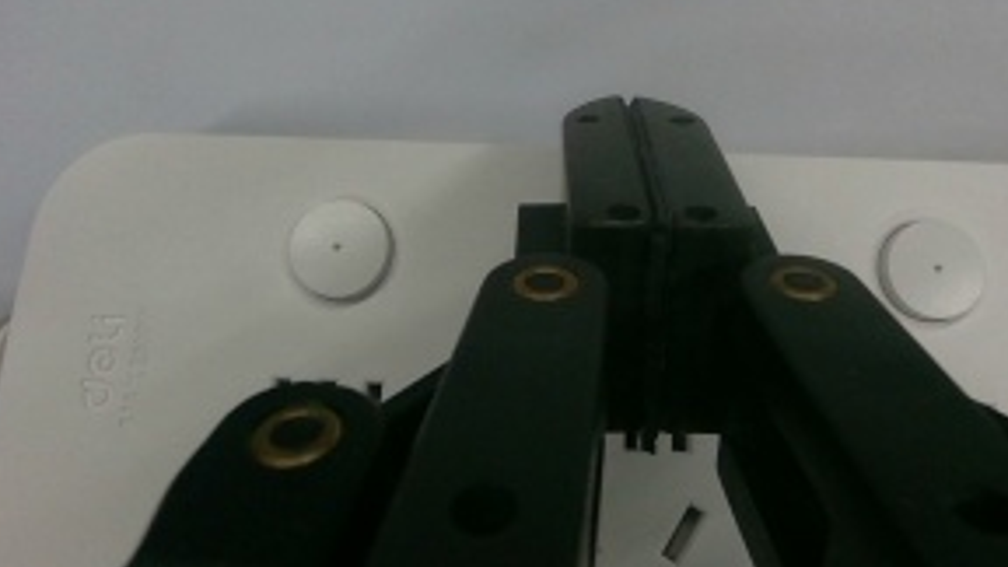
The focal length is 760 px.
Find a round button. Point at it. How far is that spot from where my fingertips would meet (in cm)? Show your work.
Where the fingertips would meet: at (607, 170), depth ≈ 10.8 cm
Round button: at (341, 236), depth ≈ 10.9 cm
Ahead = object depth − fingertip depth = 10.9 − 10.8 = 0.1 cm
Right of the fingertips ≈ -3.8 cm
Down from the fingertips ≈ 0.9 cm
Straight-line distance = √(ahead² + right² + down²) = √(0.1² + (-3.8)² + 0.9²) = 3.9 cm
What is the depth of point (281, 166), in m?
0.112
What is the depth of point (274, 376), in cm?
10.6
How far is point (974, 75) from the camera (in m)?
0.149
